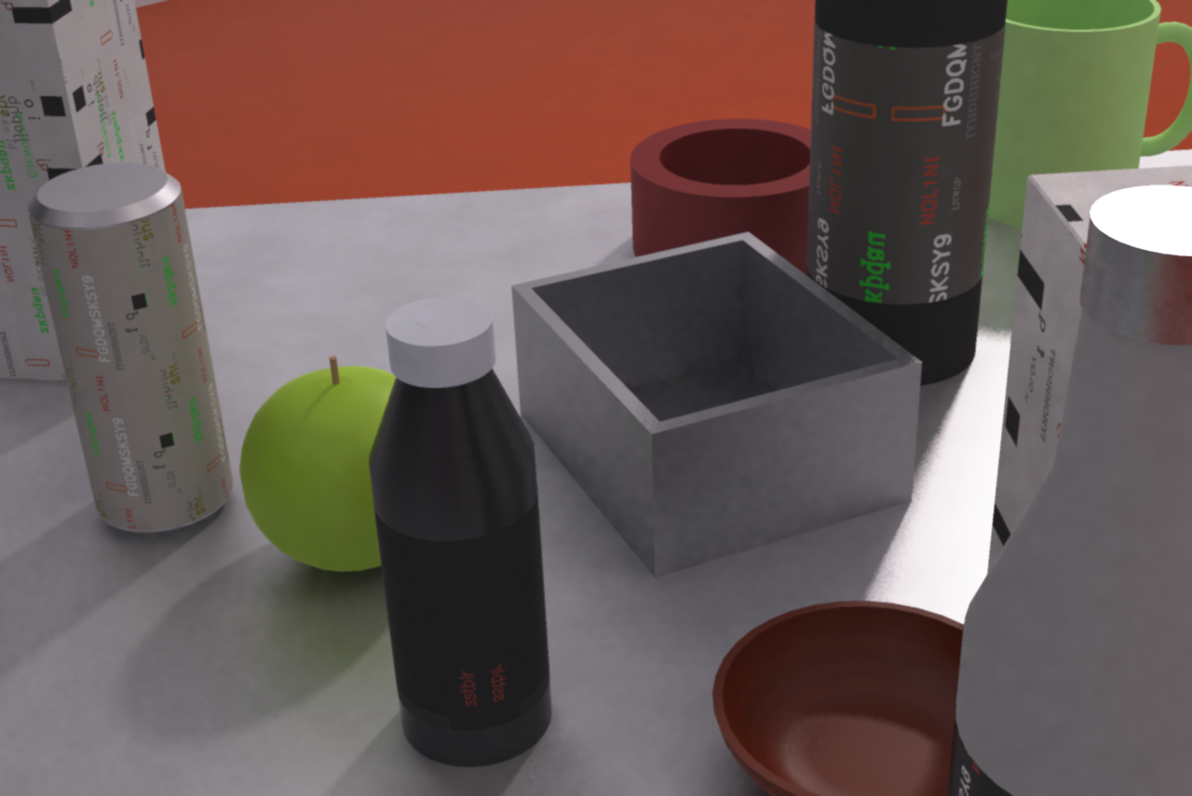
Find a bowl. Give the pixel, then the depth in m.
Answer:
(843,700), 0.518 m

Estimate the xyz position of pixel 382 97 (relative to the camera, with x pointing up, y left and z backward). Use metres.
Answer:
(0.542, 0.386, -2.927)

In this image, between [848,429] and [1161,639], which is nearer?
[1161,639]

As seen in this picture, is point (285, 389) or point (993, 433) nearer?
point (285, 389)

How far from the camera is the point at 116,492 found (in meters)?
0.609

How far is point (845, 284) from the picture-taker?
26.93 inches

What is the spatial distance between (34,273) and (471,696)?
33.0 cm

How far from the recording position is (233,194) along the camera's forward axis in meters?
2.557

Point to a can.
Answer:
(133,344)

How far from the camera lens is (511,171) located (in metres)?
2.594

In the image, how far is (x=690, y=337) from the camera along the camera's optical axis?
0.702 meters

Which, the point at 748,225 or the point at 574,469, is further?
the point at 748,225

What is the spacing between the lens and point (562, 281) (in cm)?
66.2

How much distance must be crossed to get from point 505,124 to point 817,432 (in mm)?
2261

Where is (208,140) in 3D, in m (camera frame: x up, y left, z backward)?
(0.440, 0.663, -2.770)

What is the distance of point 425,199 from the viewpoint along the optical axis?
2.941 ft

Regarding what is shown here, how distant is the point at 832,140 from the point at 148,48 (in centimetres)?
282.0

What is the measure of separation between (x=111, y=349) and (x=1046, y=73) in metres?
0.469

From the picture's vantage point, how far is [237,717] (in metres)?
0.528
